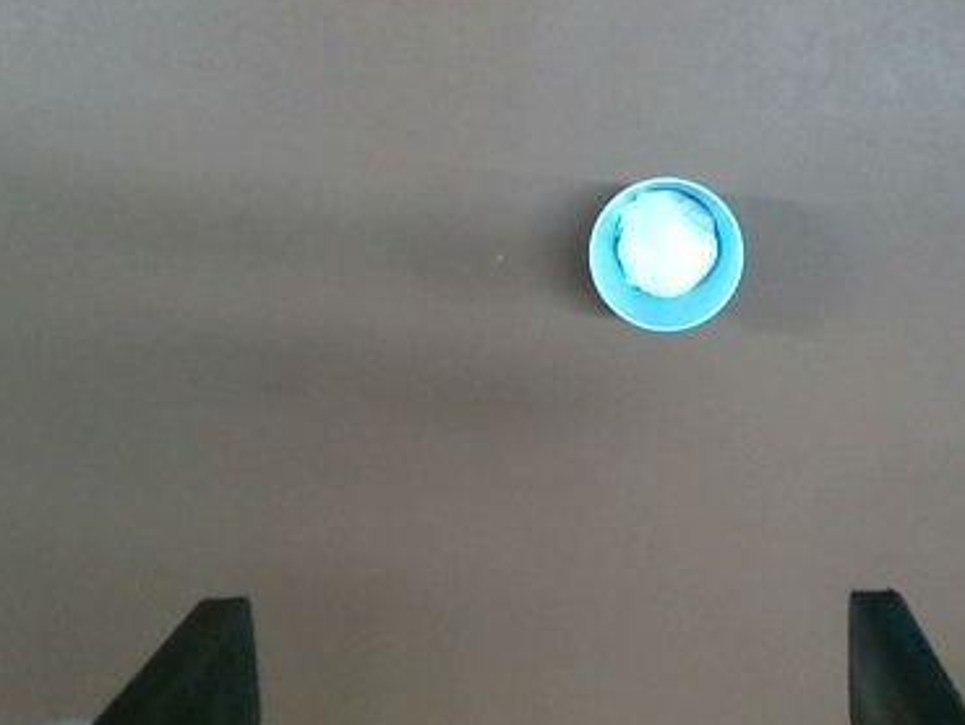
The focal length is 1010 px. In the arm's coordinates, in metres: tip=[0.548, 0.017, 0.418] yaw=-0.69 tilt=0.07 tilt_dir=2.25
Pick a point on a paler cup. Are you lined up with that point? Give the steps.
Paler cup: pixel (663, 256)
Going straight down, the gripper lands at: (645, 273)
Error right in the image ≈ 0.011 m
Error up in the image ≈ 0.009 m
Image right, in the arm's axes = (cos(yaw), sin(yaw)) = (cos(-0.69), sin(-0.69)) = (0.771, -0.637)
Image up, in the arm's axes = (-sin(yaw), cos(yaw)) = (0.637, 0.771)
Move = error right × image right + error up × image up = 0.011 × (0.771, -0.637) + 0.009 × (0.637, 0.771) = (0.014, 0.000) m
Goal = tip + move = (0.548, 0.017) + (0.014, 0.000) = (0.562, 0.017) m
Distance to move = √(0.014² + 0.000²) = 0.014 m
Lined up (within 0.02 m)? 0.014 < 0.02, so yes
